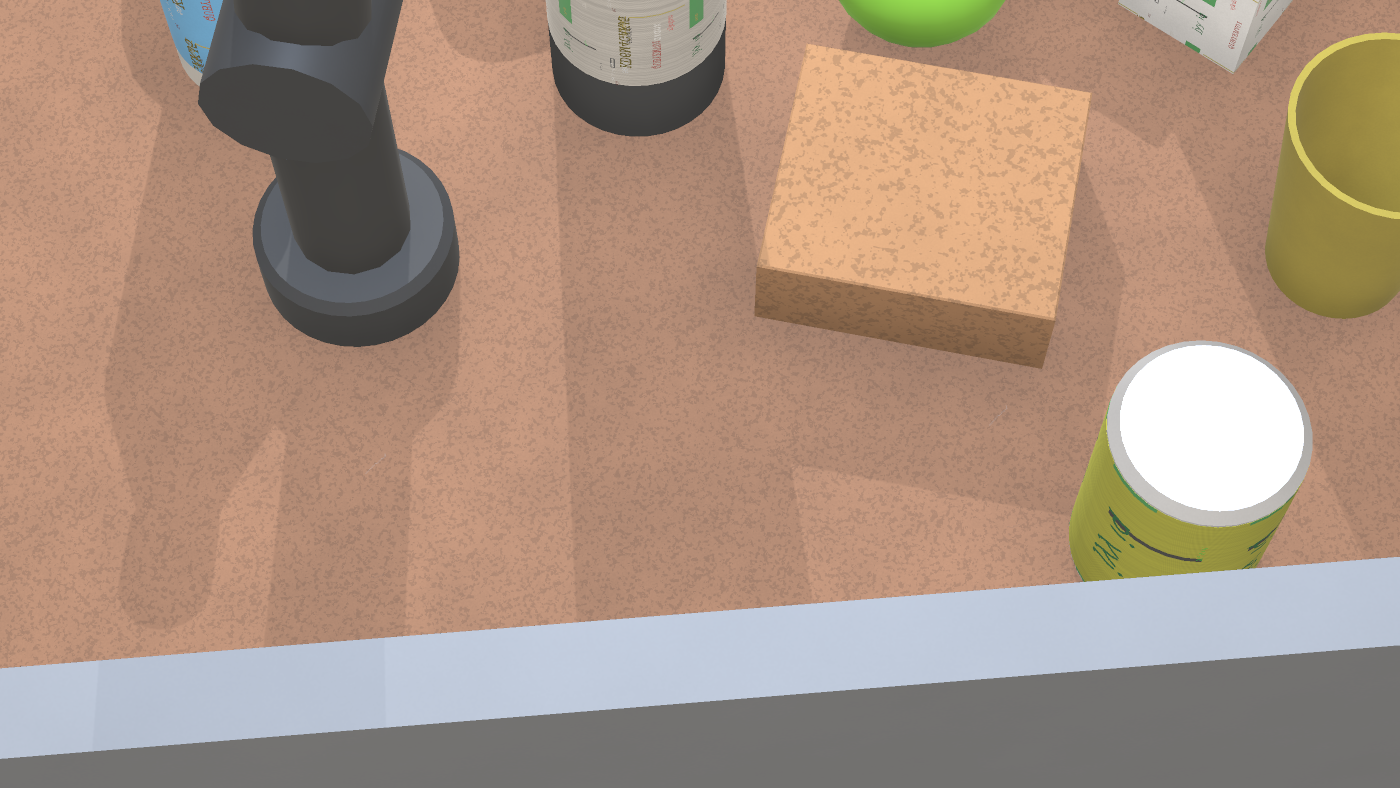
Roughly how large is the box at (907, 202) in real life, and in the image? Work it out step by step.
True size ≈ 12.1 cm
Edges: (776, 179), (1069, 231)
Size in pixels = sqrt((1069 - 776)^2 + (231 - 179)^2) = 298 px
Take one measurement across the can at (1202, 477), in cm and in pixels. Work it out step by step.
True size ≈ 7.2 cm
Edges: (1096, 441), (1287, 507)
Size in pixels = sqrt((1287 - 1096)^2 + (507 - 441)^2) = 202 px
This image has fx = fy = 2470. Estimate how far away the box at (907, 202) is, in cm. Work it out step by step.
Depth = focal length * true size / size in pixels = 2470 * 12.1 / 298 = 100.3 cm
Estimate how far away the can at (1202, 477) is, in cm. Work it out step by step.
Depth = focal length * true size / size in pixels = 2470 * 7.2 / 202 = 88.0 cm
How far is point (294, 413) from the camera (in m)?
1.01
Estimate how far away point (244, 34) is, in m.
0.86
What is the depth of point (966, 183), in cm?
100.9
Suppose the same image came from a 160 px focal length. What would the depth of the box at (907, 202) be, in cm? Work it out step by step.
Depth = focal length * true size / size in pixels = 160 * 12.1 / 298 = 6.5 cm
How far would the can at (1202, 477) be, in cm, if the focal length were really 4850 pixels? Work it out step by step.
Depth = focal length * true size / size in pixels = 4850 * 7.2 / 202 = 172.9 cm
